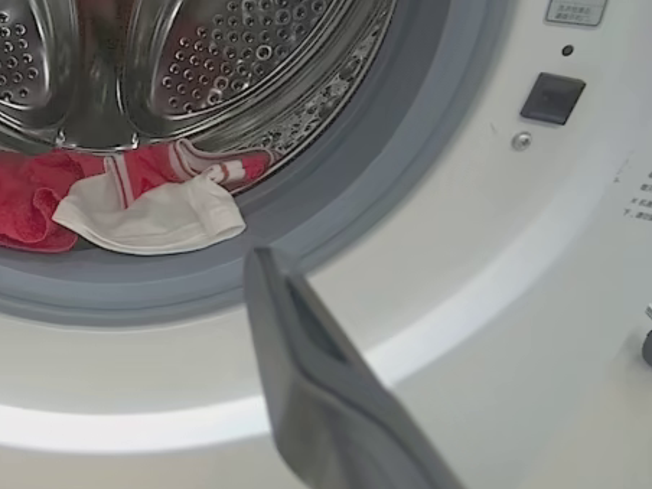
How far is the point at column 7, row 232 from me, looking through this camera? Answer in a sentence.
From the viewpoint of this photo, the point at column 7, row 232 is 350 mm away.
For the point at column 227, row 486 and the point at column 357, row 90, whose distance to the camera is larger? Answer in a sentence.
Ranking the point at column 227, row 486 and the point at column 357, row 90 by depth, the farther comes out as the point at column 227, row 486.
Along the viewing direction, how far away is the point at column 211, row 169? Answer in a sentence.
As far as I can tell, the point at column 211, row 169 is 393 mm from the camera.
Is the point at column 499, row 303 less than 1000 mm from the camera?
Yes.
Distance of the point at column 432, row 326 from the lens? Answer in a sentence.
In this image, the depth of the point at column 432, row 326 is roughly 415 mm.
How much distance separates the camera from the point at column 423, row 307? Answer in a sentence.
As far as I can tell, the point at column 423, row 307 is 406 mm from the camera.
what is distance between the point at column 423, row 307 and the point at column 227, row 486
Answer in a sentence.
The distance of the point at column 423, row 307 from the point at column 227, row 486 is about 184 mm.
